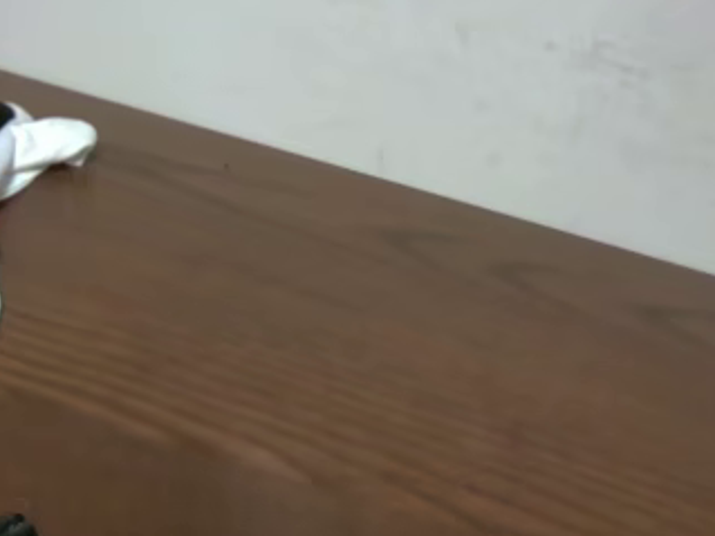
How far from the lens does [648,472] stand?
0.377 m

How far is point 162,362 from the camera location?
14.42 inches

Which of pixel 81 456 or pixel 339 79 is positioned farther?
pixel 339 79

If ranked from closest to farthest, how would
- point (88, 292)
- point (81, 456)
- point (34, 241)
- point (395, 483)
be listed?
point (81, 456)
point (395, 483)
point (88, 292)
point (34, 241)

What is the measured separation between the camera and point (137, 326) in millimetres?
387

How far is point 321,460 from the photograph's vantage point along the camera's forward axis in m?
0.333

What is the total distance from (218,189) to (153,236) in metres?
0.088

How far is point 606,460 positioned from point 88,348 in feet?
0.891

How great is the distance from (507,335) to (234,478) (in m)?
0.214

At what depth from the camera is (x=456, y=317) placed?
1.521 feet

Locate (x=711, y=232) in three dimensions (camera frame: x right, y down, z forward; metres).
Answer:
(0.301, -0.030, 0.605)

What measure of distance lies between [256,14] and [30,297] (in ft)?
1.008

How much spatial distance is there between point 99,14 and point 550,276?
1.374ft

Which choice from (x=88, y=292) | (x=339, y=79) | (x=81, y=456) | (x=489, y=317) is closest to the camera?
(x=81, y=456)

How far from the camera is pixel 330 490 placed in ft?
1.047

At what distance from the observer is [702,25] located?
0.532 m

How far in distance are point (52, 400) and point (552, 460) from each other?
9.56 inches

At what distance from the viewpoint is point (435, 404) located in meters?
0.386

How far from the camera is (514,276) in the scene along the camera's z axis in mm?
531

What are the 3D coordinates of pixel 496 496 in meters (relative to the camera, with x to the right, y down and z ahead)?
(0.066, 0.108, 0.337)

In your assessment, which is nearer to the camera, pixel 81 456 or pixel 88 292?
pixel 81 456

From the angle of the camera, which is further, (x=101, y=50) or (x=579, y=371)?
(x=101, y=50)

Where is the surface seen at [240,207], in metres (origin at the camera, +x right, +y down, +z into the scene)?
(-0.082, -0.042, 0.524)
